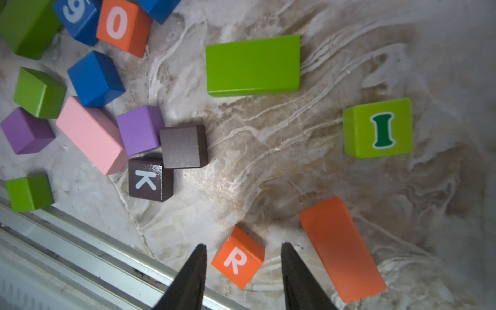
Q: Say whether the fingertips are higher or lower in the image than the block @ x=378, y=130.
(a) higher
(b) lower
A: b
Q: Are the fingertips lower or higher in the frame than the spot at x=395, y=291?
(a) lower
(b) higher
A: b
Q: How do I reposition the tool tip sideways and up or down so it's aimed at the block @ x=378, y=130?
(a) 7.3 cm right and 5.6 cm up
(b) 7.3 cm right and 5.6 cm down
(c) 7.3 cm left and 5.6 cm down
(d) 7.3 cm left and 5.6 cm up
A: a
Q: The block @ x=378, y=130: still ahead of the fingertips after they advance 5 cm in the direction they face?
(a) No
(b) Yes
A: a
